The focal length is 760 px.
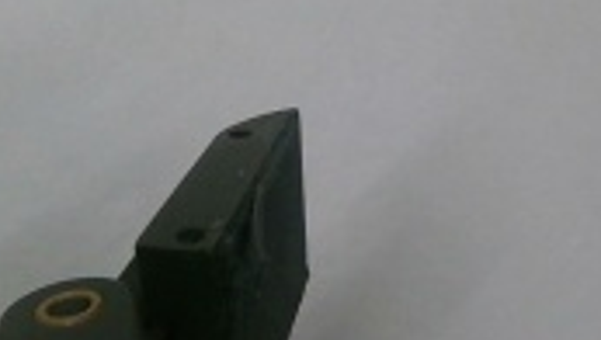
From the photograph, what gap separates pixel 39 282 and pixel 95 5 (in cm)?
6.4

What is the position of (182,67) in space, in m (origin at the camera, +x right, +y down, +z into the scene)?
(-0.024, -0.022, 0.167)

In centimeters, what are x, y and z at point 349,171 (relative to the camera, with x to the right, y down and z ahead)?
(1.1, 0.0, 15.7)

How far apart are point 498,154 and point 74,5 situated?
9.8cm

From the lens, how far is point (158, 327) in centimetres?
7.7

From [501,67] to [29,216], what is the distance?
0.347 feet

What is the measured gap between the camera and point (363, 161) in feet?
0.52

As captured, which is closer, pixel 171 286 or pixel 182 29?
pixel 171 286

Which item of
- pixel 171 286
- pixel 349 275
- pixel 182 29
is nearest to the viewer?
pixel 171 286

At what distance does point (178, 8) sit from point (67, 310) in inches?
4.36

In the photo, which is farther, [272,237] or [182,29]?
[182,29]

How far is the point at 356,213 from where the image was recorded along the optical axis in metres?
0.15

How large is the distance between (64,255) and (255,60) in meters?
0.06

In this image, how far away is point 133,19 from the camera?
6.75 inches

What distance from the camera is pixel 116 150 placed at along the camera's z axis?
0.15m

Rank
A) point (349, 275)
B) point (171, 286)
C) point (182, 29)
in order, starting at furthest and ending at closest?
point (182, 29) → point (349, 275) → point (171, 286)

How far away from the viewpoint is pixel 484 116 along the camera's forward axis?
167mm

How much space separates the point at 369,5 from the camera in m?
0.18

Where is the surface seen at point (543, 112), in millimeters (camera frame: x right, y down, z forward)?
(57, -13, 169)

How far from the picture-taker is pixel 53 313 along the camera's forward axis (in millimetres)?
74

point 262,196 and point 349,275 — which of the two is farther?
point 349,275

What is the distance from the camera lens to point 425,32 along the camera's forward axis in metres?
0.18

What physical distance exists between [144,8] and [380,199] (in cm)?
6.8
